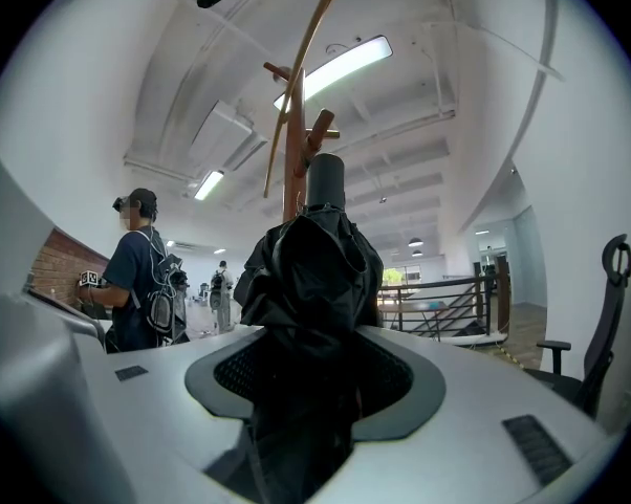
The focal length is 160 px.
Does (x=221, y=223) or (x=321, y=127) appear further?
(x=221, y=223)

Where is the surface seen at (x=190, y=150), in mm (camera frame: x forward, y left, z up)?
(1448, 1565, 1243)

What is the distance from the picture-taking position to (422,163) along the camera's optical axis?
263.0 centimetres

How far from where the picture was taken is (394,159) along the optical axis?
2673 millimetres

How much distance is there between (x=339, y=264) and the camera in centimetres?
9.5

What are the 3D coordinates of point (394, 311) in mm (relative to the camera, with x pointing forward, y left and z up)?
(1941, -1064, -816)

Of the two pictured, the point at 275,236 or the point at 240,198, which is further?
the point at 240,198

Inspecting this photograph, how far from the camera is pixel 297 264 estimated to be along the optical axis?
0.096m

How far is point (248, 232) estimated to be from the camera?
14.014 ft

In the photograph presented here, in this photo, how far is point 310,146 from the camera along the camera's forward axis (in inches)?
6.28

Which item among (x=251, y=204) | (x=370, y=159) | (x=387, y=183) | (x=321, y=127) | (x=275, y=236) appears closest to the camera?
(x=275, y=236)

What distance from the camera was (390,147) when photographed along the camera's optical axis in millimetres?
2382

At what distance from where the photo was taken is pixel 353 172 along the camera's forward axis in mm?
3093

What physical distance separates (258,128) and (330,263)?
2.119 meters

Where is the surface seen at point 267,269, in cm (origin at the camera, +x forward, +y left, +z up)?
(10.0, 3.1, -1.2)

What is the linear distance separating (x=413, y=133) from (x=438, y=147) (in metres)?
0.698

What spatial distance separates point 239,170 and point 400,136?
302.0 cm

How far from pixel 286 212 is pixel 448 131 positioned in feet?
11.387

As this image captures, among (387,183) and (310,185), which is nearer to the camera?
(310,185)

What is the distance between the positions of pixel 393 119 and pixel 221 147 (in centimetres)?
236.8

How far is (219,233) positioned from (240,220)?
695 millimetres

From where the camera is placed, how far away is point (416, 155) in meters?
2.478

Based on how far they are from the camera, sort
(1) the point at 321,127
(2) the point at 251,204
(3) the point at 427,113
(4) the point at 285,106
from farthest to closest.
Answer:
(2) the point at 251,204, (3) the point at 427,113, (4) the point at 285,106, (1) the point at 321,127
